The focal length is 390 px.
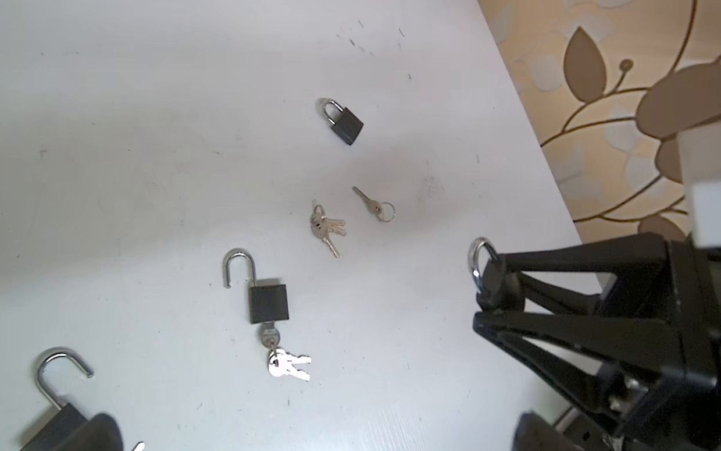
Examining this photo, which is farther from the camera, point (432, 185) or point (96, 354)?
point (432, 185)

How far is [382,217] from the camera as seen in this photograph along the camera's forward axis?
1.409 feet

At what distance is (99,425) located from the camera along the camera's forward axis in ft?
0.27

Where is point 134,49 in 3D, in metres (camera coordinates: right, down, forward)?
(-0.201, -0.146, 0.320)

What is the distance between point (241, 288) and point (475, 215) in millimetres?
325

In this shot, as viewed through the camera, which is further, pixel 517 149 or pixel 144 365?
pixel 517 149

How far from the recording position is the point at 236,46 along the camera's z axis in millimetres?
381

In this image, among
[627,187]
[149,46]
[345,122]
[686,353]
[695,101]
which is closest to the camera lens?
[686,353]

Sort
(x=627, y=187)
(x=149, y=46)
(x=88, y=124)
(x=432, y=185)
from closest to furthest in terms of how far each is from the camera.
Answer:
(x=88, y=124)
(x=149, y=46)
(x=432, y=185)
(x=627, y=187)

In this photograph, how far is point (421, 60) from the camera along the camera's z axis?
1.805ft

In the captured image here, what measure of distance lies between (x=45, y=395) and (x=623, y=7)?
803 millimetres

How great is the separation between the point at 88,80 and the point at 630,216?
2.455ft

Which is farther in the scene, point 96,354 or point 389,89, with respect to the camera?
point 389,89

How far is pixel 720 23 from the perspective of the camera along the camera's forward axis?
21.41 inches

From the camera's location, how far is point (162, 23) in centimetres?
34.2

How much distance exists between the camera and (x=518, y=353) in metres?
0.21

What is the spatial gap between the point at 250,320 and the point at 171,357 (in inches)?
2.52

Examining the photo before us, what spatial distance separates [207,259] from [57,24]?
8.61 inches

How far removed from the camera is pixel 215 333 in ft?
0.98

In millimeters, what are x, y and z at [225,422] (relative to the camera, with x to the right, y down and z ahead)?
(-103, 138, 286)

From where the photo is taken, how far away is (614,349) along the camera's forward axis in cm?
17.6

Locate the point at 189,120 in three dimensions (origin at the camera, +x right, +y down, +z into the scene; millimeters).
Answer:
(-154, -88, 332)

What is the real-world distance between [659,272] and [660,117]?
526 millimetres
